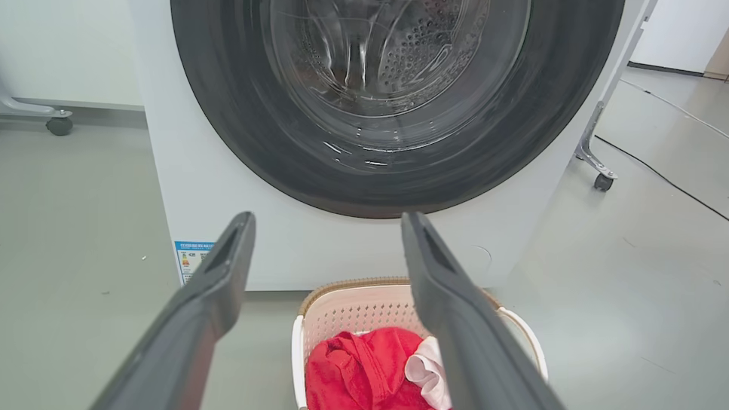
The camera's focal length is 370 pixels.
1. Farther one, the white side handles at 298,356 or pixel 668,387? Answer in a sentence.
From the camera's viewpoint, the farther of the white side handles at 298,356 and pixel 668,387 is pixel 668,387.
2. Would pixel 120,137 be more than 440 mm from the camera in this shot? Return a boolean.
True
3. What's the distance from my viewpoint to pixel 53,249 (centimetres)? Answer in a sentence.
The camera sees pixel 53,249 at a depth of 65 cm.
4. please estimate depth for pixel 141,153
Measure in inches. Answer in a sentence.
Pixel 141,153 has a depth from the camera of 39 in.
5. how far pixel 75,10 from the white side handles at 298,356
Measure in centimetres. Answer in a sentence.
The 3D distance between pixel 75,10 and the white side handles at 298,356 comes to 107 cm.
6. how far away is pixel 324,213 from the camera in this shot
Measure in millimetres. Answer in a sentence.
The range from the camera to pixel 324,213 is 536 mm.
